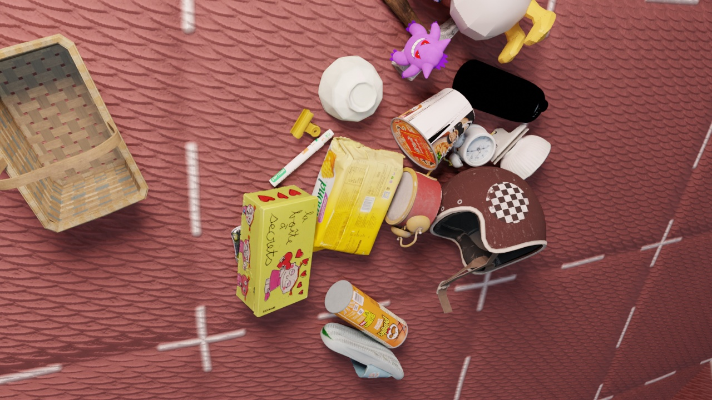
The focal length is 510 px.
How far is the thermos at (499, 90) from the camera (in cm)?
101.8
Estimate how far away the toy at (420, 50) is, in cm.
85.7
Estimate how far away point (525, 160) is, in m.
1.074
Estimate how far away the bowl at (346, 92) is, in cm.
89.4
